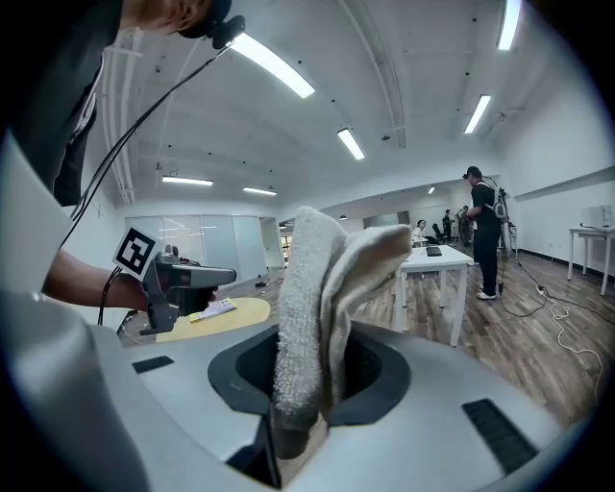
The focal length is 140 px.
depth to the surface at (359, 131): 2.88 m.
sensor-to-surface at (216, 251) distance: 4.10 m.
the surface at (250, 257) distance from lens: 5.04 m.
